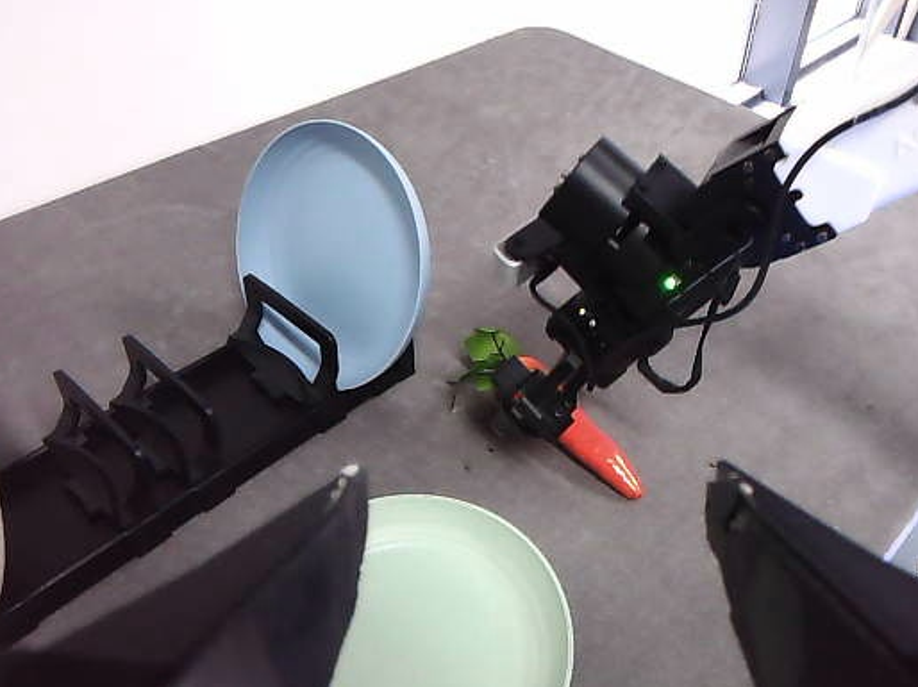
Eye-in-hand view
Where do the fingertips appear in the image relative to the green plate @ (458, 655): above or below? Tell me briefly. The fingertips appear above the green plate @ (458, 655) in the image.
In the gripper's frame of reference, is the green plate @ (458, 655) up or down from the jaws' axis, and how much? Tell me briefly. Shift 28.1 cm down.
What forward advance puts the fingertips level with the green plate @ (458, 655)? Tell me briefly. About 27.1 cm, forward only.
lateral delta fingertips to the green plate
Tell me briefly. 4.9 cm left, more or less.
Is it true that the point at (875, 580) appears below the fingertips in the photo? Yes.
